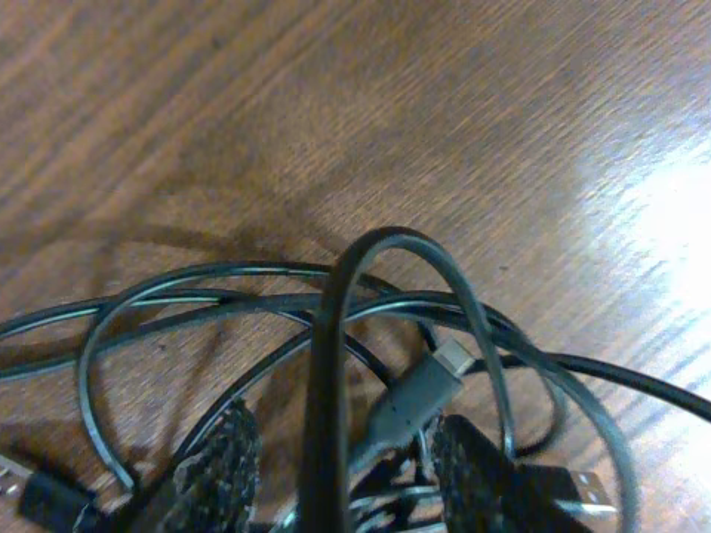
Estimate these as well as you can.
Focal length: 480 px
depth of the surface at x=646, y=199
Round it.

approx. 15 centimeters

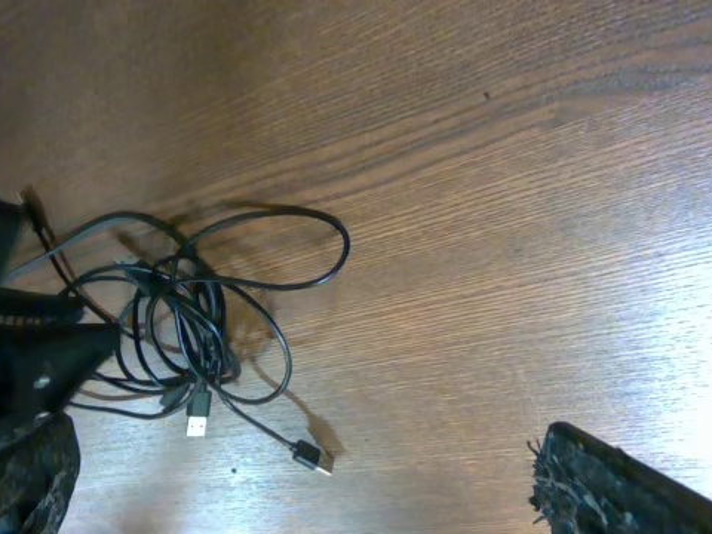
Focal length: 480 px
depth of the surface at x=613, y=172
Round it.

approx. 23 centimeters

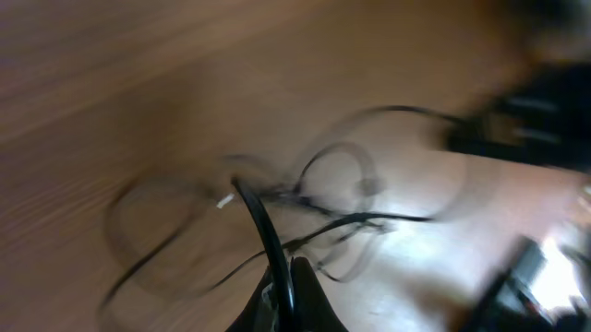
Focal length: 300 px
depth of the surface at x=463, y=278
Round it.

approx. 55 centimeters

